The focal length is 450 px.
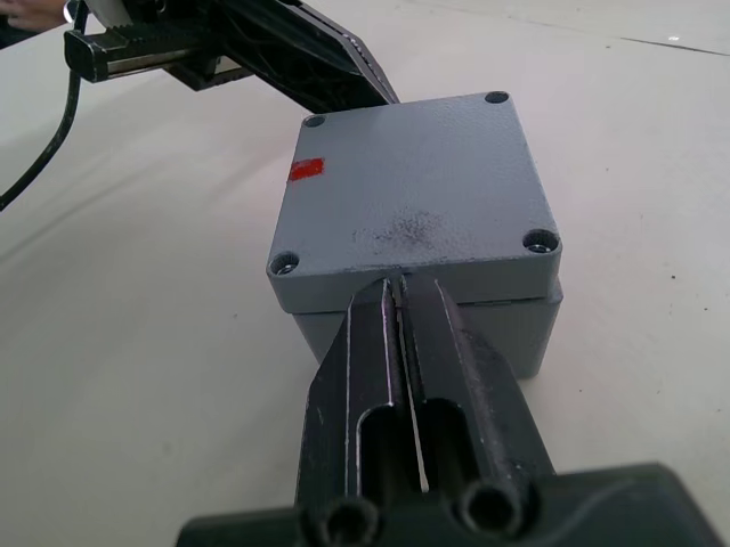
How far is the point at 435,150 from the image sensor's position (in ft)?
0.404

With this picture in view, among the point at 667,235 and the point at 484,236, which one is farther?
the point at 667,235

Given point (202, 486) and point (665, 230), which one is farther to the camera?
point (665, 230)

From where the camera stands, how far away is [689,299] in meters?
0.144

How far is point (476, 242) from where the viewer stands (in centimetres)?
10.0

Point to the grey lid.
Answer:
(416, 201)

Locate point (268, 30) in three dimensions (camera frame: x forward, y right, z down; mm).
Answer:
(137, -31, -75)

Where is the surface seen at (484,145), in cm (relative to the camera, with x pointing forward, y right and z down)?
(12.2, 3.2, -3.4)

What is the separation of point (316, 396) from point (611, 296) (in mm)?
118

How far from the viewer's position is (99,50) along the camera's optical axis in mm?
119

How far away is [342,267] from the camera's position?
10.1 cm

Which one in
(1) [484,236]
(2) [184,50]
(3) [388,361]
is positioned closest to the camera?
(3) [388,361]

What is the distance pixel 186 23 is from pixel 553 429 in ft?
0.537

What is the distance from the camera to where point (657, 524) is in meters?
0.043

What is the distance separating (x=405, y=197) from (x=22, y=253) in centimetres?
18.7

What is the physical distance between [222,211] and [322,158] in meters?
0.094

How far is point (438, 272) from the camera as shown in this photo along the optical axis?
0.333ft

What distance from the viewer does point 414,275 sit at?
9.9 centimetres
